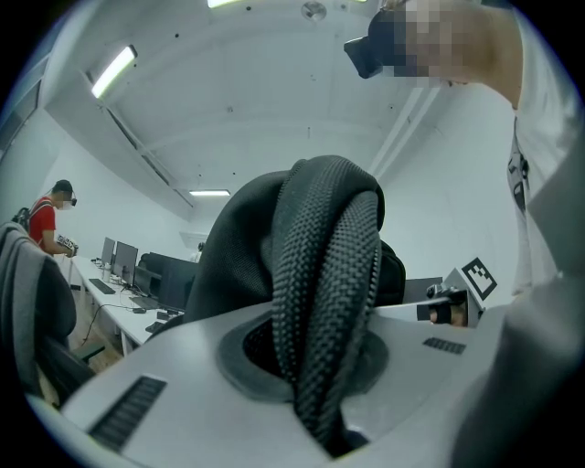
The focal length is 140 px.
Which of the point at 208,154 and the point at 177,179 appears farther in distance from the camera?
the point at 177,179

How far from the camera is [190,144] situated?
2.111m

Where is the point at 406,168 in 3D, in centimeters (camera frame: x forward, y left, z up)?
(154.9, -160.2, 92.0)

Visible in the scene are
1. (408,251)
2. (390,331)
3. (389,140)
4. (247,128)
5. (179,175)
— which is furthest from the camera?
(179,175)

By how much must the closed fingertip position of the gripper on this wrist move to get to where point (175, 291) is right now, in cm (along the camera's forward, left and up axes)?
(61.4, 80.7, -34.2)

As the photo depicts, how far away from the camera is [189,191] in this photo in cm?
280.4

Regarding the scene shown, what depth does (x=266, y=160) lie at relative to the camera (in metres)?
2.611

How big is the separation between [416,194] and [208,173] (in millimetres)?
4098

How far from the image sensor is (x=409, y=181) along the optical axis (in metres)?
1.517

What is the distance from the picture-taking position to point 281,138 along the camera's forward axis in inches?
82.40

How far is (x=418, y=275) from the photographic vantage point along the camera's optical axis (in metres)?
1.293

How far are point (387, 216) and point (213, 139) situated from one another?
3435mm

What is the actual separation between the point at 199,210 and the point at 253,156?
297.7cm

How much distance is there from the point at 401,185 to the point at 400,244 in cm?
88.3

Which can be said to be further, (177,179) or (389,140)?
(177,179)

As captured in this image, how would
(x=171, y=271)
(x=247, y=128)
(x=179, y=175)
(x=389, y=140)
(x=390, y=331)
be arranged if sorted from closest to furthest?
(x=390, y=331) → (x=171, y=271) → (x=389, y=140) → (x=247, y=128) → (x=179, y=175)

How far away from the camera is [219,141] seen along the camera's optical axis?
2.119m

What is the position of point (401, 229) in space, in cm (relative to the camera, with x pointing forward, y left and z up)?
(171.3, -156.2, 4.3)

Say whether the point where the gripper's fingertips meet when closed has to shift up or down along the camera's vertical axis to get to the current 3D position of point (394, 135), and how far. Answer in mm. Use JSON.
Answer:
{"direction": "up", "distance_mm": 1188}

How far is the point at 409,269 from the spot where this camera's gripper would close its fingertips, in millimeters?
2087

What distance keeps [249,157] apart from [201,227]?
286.1 centimetres

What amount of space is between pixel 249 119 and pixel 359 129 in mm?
1743

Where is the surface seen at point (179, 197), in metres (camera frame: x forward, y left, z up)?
(3.567, 3.625, 1.109)

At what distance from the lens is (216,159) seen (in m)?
2.553

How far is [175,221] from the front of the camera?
3.395 m

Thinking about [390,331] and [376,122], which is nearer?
[390,331]

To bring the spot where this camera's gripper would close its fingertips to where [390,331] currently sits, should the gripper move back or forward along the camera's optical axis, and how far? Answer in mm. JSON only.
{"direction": "back", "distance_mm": 41}
